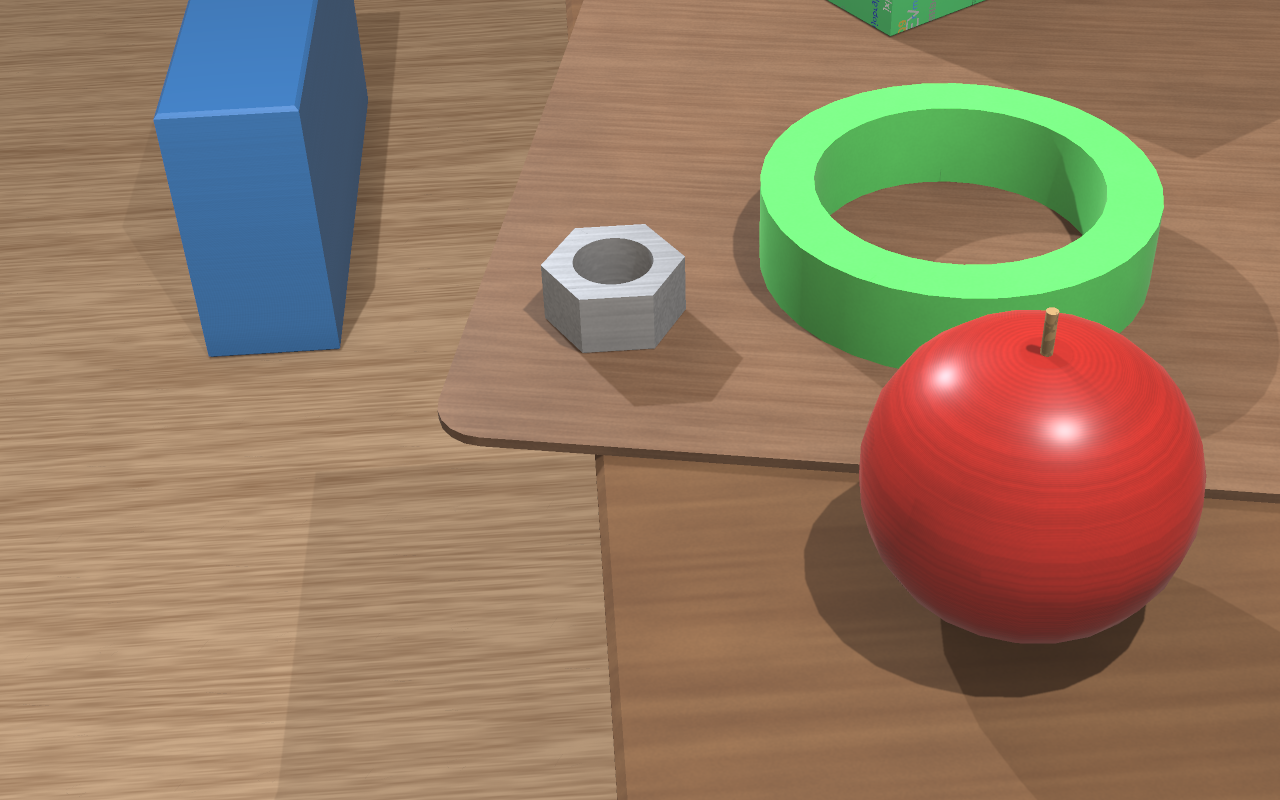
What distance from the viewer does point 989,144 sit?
0.499m

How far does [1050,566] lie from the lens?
0.338 meters

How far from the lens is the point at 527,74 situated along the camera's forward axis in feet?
7.469

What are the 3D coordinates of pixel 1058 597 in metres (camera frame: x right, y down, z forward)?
(0.081, 0.038, 0.342)

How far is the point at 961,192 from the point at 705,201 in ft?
0.239

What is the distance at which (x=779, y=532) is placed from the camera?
40.4cm

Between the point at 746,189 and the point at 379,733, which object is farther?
the point at 379,733

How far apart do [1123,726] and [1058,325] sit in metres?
0.082

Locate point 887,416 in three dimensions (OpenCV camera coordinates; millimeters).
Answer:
(50, 3, 358)

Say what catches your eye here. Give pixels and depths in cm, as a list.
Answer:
- nut (614, 305): 44.4 cm

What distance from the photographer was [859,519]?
40.6 centimetres

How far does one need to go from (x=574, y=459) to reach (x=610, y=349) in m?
1.244

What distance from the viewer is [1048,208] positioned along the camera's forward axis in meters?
0.498

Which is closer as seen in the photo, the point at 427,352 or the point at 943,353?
the point at 943,353

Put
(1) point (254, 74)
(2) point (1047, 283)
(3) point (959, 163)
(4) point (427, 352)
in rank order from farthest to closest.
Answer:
1. (4) point (427, 352)
2. (1) point (254, 74)
3. (3) point (959, 163)
4. (2) point (1047, 283)

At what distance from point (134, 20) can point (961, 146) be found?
2125 millimetres

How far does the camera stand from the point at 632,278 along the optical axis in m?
0.470

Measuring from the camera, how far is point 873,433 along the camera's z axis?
362 mm
